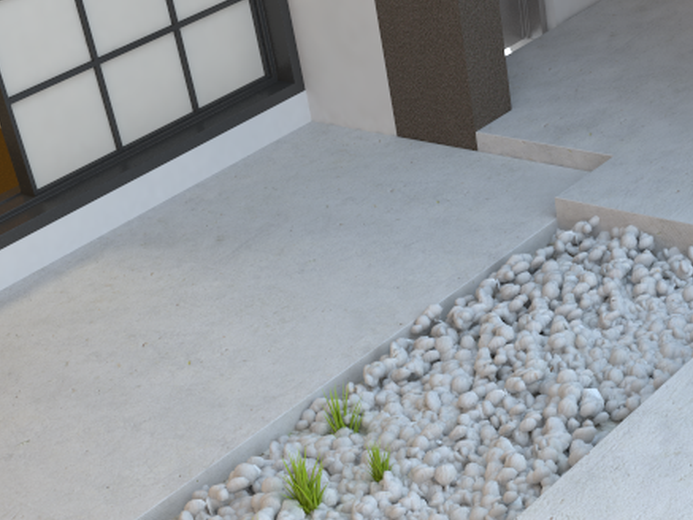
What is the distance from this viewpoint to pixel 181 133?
4199 mm

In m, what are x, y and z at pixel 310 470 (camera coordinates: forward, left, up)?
(2.82, 0.07, -0.43)

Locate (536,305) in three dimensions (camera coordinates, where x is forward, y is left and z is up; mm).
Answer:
(3182, -434, -103)

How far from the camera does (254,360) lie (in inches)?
126

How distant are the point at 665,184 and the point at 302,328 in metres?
1.00

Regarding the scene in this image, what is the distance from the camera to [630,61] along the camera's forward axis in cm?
434

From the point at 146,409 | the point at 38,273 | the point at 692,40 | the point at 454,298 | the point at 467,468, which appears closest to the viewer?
the point at 467,468

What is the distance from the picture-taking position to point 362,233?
370 centimetres

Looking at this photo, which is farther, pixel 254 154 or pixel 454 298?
pixel 254 154

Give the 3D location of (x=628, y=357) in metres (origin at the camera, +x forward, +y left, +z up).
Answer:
(2.97, -0.60, -0.21)

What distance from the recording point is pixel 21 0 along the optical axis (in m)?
3.80

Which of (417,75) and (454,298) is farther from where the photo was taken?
(417,75)

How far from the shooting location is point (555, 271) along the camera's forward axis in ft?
10.8

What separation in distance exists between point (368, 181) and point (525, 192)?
485mm

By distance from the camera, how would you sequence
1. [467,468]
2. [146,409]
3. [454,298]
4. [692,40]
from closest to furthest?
[467,468], [146,409], [454,298], [692,40]

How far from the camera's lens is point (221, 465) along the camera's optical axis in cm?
287

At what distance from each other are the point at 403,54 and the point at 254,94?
543mm

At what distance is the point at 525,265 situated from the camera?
3.35 meters

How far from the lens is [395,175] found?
13.2 feet

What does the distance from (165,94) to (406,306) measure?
1.27 metres

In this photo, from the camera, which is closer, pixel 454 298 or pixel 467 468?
pixel 467 468

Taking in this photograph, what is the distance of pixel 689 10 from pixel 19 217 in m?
2.29

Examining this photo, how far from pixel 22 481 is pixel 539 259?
51.5 inches
